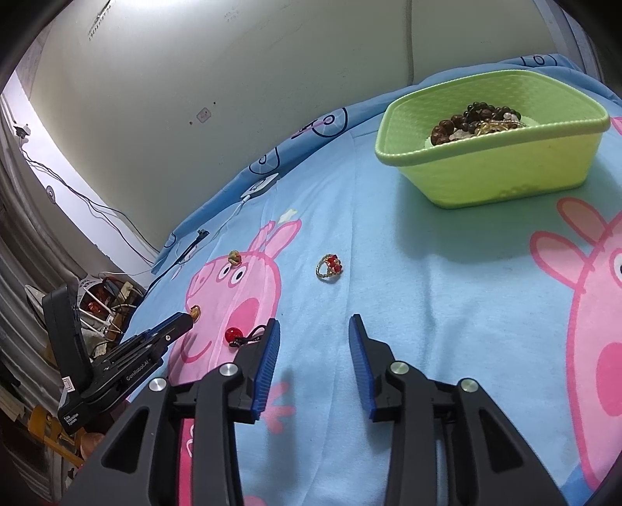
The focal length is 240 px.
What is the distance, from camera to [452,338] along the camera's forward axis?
8.9 cm

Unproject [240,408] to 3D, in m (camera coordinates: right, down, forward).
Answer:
(-0.023, 0.045, 0.063)

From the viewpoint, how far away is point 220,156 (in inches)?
18.01

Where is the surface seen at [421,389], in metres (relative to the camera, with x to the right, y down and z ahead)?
(0.035, 0.041, 0.064)

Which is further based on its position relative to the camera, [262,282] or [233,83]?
[233,83]

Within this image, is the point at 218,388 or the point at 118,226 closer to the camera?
the point at 218,388

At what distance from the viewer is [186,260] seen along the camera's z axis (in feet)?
1.50

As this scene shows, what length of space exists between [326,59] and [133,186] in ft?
2.04

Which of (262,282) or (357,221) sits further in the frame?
(262,282)

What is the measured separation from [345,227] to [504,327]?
0.14 meters

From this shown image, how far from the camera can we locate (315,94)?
342 mm

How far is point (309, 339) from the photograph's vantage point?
0.14 metres

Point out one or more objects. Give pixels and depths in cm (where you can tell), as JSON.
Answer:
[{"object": "gold ring", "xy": [329, 267]}, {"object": "basket", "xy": [505, 171], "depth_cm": 8.9}]

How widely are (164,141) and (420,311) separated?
606 millimetres

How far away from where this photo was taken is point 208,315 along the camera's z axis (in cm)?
24.3

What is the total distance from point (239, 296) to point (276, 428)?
0.463ft

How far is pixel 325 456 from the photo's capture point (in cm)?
8.5

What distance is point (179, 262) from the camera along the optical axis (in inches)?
19.31
